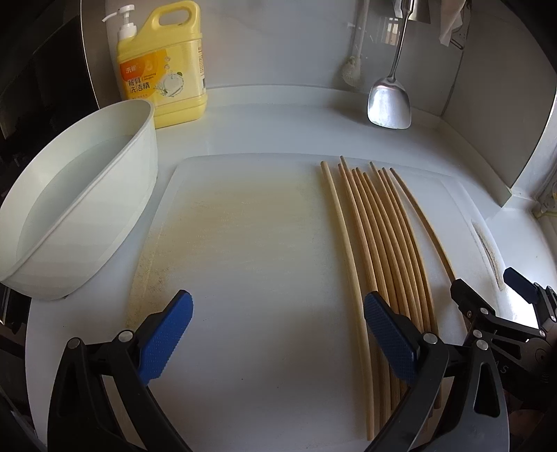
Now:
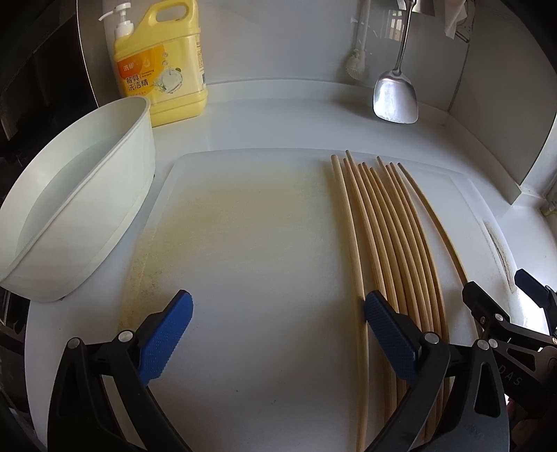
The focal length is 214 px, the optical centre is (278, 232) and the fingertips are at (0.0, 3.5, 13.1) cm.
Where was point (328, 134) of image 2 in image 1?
[324, 140]
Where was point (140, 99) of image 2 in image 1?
[143, 102]
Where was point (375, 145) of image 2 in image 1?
[368, 151]
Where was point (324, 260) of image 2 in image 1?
[321, 261]
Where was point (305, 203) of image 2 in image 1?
[302, 206]
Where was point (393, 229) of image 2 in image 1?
[385, 231]
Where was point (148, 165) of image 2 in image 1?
[152, 167]
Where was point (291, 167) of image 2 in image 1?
[291, 171]
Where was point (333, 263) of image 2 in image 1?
[329, 263]
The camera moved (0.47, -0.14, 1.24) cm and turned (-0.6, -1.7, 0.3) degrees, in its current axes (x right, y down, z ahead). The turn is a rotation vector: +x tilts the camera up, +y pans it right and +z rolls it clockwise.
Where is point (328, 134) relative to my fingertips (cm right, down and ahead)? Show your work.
Match in image 1: (324, 140)
Lens distortion: small
Corrected for the turn = (324, 140) rotated by (0.6, 1.7, -0.3) degrees = (330, 136)
Parallax in x = 330 - 328 = 2 px, too small to triangulate
Estimated depth ≈ 25.5 cm
Right of the camera ≈ 6.5 cm
Down from the camera ≈ -12.8 cm
Offset = (right, down, depth) - fingertips = (6.5, -12.8, 25.5) - (0.0, 3.5, 13.1) = (6.5, -16.3, 12.4) cm
Would the fingertips close on that exact spot? no
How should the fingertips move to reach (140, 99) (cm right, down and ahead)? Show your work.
Match in image 1: (143, 102)
Lens distortion: too large to triangulate
Estimated depth ≈ 17.9 cm
Right of the camera ≈ -16.6 cm
Down from the camera ≈ -15.9 cm
Offset = (right, down, depth) - fingertips = (-16.6, -15.9, 17.9) - (0.0, 3.5, 13.1) = (-16.6, -19.4, 4.8) cm
Would the fingertips close on that exact spot? no
